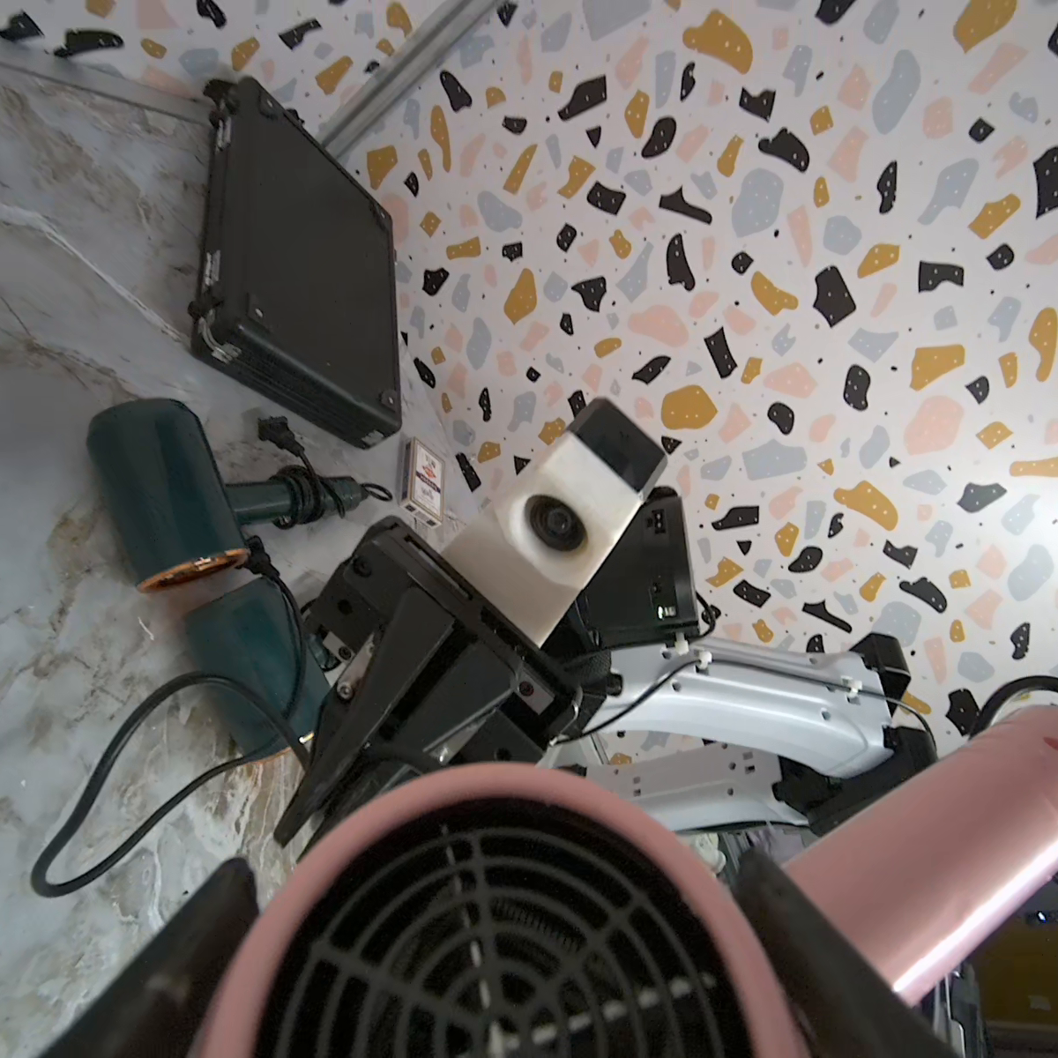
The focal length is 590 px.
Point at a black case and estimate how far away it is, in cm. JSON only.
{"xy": [291, 310], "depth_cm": 52.8}
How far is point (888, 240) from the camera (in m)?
0.61
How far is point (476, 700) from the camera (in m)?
0.19
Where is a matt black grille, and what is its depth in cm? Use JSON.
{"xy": [502, 935], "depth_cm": 7.3}
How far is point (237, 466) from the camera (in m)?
0.51
